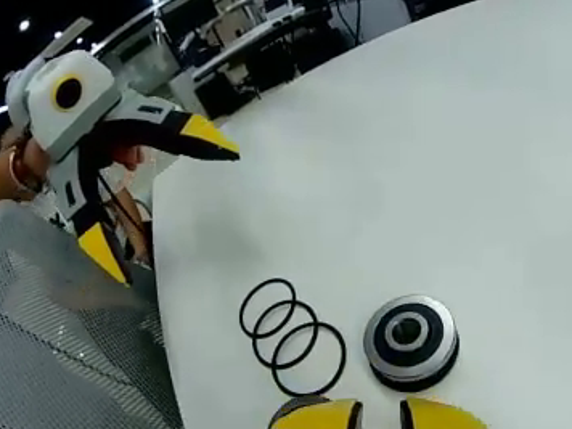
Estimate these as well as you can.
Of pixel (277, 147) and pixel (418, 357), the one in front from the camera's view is pixel (418, 357).
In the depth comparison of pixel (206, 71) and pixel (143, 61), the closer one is pixel (206, 71).
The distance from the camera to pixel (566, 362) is 10 cm.
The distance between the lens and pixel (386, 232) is 21 cm.
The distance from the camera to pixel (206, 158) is 24 cm.
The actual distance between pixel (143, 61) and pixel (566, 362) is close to 549 cm.
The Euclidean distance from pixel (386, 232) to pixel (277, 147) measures 22 cm.
